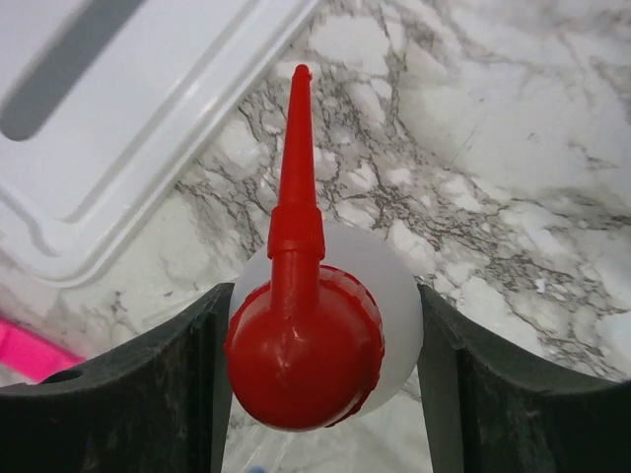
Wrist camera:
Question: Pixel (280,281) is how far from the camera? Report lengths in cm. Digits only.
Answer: 9.4

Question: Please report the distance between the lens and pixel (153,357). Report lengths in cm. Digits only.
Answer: 8.5

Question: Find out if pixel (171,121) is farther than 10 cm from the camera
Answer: yes

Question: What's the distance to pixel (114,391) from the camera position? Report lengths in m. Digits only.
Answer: 0.070

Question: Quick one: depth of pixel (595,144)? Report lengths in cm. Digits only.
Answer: 26.1

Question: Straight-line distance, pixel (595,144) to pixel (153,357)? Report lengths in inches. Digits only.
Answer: 11.3

